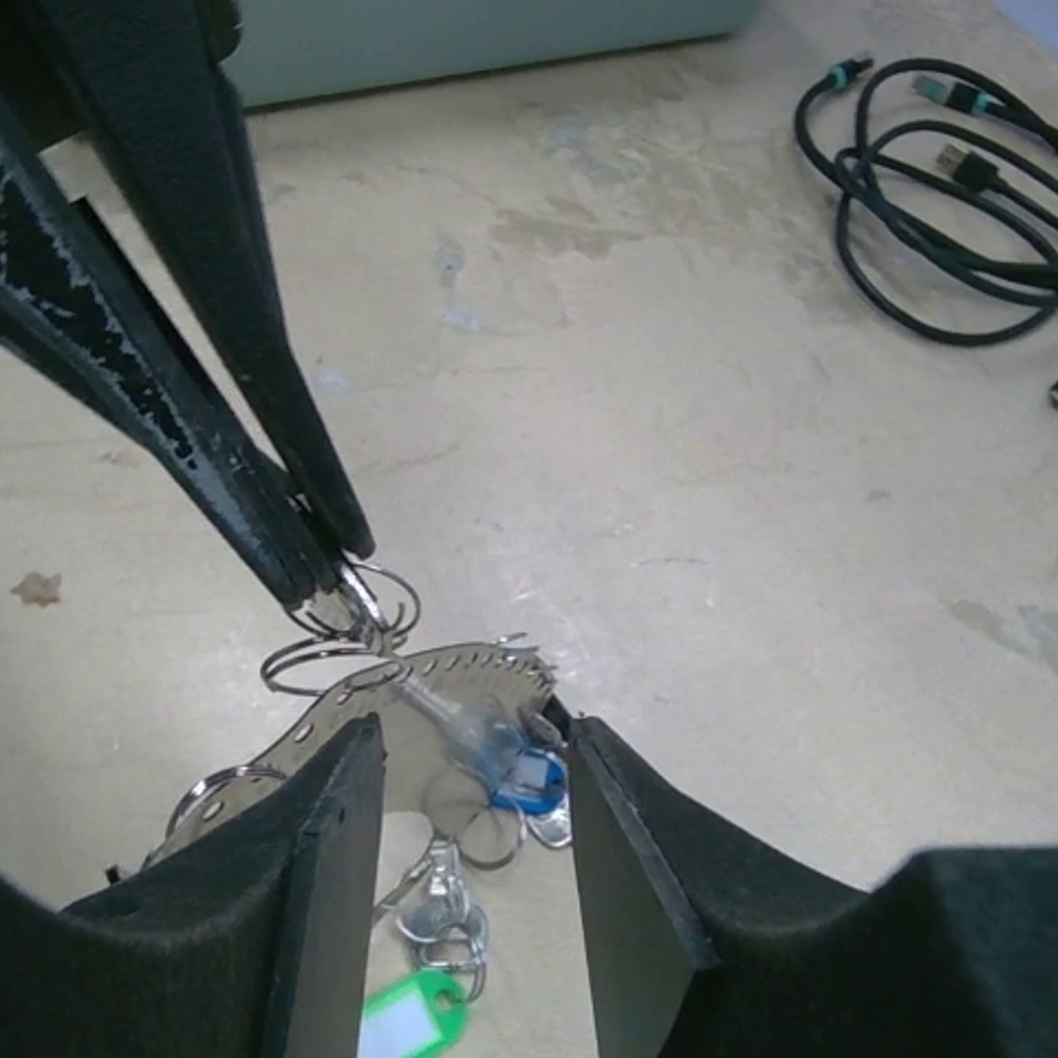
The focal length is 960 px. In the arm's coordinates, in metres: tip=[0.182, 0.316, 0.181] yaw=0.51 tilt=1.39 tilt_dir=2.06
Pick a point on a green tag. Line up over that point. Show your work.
Green tag: pixel (415, 1008)
Going straight down, the gripper lands at: (431, 929)
Gap right in the image ~ -0.004 m
Gap up in the image ~ -0.022 m
Image right, in the arm's axes = (cos(yaw), sin(yaw)) = (cos(0.51), sin(0.51)) = (0.873, 0.488)
Image up, in the arm's axes = (-sin(yaw), cos(yaw)) = (-0.488, 0.873)
Move = gap right * image right + gap up * image up = -0.004 * (0.873, 0.488) + (-0.022) * (-0.488, 0.873) = (0.007, -0.021) m
Target = tip + move = (0.182, 0.316) + (0.007, -0.021) = (0.189, 0.295) m
Distance to move = sqrt(0.007**2 + (-0.021)**2) = 0.022 m
Lined up already (within 0.02 m)? 0.022 >= 0.02, so no
